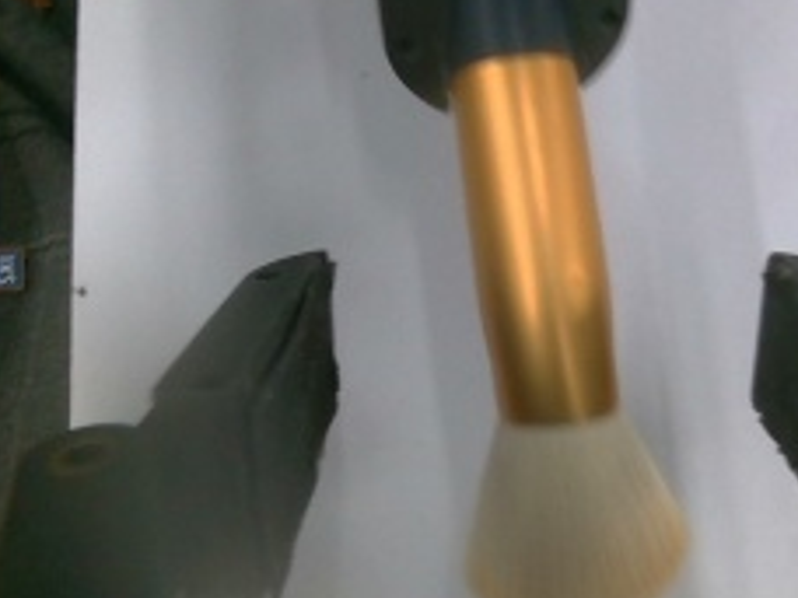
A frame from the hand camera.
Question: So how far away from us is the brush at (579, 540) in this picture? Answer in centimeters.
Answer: Approximately 9.3 cm

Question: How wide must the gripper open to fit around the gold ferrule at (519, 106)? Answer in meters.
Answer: Approximately 0.014 m

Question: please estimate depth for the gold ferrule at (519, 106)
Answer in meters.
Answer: Approximately 0.092 m

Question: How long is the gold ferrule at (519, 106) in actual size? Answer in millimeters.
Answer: Approximately 46 mm

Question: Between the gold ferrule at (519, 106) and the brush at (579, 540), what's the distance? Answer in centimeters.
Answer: Approximately 5.4 cm

